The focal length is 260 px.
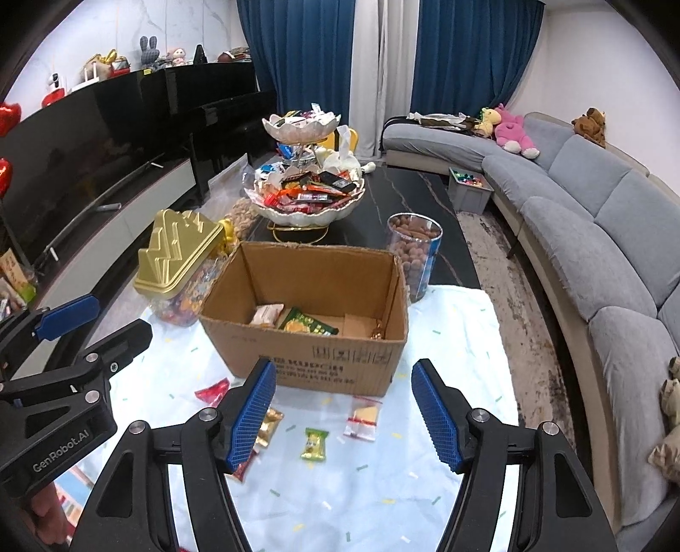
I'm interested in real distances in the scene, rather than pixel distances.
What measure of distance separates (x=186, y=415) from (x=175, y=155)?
184.3 cm

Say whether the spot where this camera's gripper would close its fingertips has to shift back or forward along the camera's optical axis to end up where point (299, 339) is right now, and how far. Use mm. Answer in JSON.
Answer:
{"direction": "forward", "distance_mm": 129}

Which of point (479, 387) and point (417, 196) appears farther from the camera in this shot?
point (417, 196)

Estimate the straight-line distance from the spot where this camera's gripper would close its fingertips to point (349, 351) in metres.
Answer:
0.136

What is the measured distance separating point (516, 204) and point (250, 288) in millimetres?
1318

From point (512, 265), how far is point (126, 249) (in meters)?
2.075

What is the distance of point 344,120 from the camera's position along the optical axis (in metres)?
2.137

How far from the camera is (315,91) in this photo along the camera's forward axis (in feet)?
6.390

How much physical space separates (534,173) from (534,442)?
6.198ft

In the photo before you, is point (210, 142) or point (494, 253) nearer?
point (494, 253)

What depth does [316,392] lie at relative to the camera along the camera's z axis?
14.14 inches

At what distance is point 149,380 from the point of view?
1.131 ft

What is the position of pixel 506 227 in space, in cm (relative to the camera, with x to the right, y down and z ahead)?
(109.9, -43.8, 148.5)

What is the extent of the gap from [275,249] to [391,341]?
0.699ft

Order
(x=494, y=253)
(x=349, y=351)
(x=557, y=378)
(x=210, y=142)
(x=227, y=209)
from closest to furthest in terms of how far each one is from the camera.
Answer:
(x=349, y=351) → (x=227, y=209) → (x=557, y=378) → (x=494, y=253) → (x=210, y=142)

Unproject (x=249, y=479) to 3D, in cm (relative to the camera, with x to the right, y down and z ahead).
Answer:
(-12.4, 24.6, 26.3)

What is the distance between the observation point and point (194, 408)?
1.065 feet

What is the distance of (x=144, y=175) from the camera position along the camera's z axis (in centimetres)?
121.6

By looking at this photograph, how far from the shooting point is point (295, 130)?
0.506 meters

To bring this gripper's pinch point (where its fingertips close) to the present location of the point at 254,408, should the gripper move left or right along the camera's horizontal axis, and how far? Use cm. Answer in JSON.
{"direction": "left", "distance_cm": 3.5}

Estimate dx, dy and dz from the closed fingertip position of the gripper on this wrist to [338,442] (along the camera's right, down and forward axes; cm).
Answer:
(-0.8, 16.3, 17.9)

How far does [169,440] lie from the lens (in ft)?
0.206

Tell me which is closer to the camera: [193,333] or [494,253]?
[193,333]

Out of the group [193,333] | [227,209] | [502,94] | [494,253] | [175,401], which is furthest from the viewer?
[502,94]

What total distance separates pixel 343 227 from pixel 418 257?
29.9 centimetres

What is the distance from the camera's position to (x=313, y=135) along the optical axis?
528 millimetres

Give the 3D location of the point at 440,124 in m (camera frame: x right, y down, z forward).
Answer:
(0.750, -1.304, 1.629)
